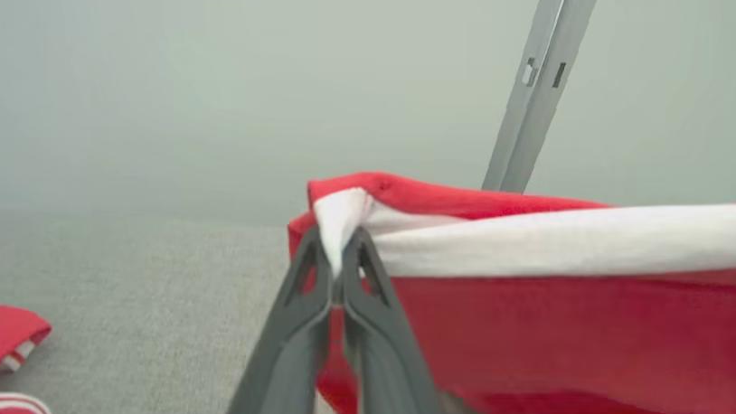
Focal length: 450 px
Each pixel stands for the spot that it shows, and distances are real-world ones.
As the crow flies, pixel 334,101 to pixel 281,192 is 6 inches.
As the crow flies, pixel 624,171 to pixel 288,12 is 22 inches.
As the crow flies, pixel 220,277 to pixel 59,131 is 18 inches.
